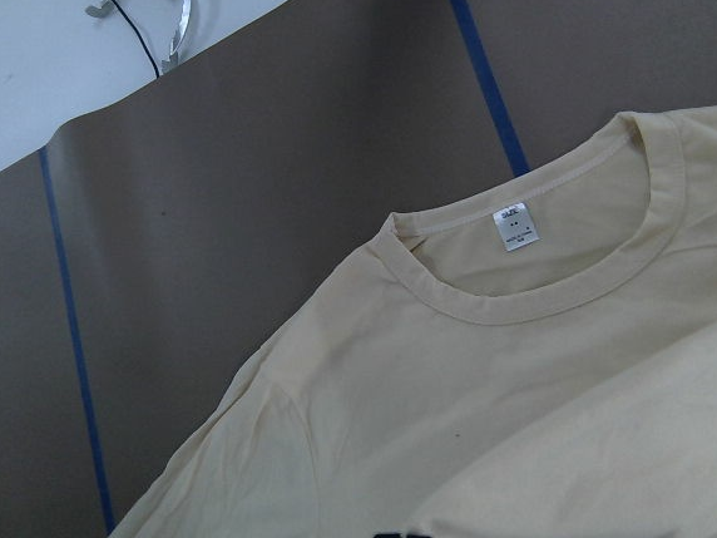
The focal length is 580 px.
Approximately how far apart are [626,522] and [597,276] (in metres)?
0.14

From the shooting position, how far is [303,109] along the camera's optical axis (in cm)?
43.3

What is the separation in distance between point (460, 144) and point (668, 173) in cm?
12.4

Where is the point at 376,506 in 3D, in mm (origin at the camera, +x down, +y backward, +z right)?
(156, -385, 12)

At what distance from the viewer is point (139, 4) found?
0.65 metres

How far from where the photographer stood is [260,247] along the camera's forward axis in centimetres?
44.1

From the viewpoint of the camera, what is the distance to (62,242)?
0.52 m

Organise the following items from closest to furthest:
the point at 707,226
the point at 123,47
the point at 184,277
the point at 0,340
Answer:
the point at 707,226 → the point at 184,277 → the point at 0,340 → the point at 123,47

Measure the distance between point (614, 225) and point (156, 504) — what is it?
392 mm

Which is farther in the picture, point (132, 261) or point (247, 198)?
point (132, 261)

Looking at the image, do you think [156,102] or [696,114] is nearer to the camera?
[696,114]

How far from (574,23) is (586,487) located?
0.27 meters

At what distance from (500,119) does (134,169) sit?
31.0 centimetres

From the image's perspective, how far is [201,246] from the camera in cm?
46.2

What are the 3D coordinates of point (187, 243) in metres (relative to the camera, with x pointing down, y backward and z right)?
(-0.020, -0.468, -0.139)

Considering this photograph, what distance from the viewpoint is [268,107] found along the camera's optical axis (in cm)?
44.5

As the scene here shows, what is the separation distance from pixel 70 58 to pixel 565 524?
71.5 centimetres

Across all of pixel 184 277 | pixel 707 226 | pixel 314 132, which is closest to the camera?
pixel 707 226

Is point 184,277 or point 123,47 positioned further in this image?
point 123,47

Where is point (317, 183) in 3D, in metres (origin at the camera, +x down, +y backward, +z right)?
(-0.063, -0.424, -0.030)

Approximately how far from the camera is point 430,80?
1.294ft

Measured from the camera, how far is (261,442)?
0.43 meters

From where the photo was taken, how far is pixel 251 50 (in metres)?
0.46
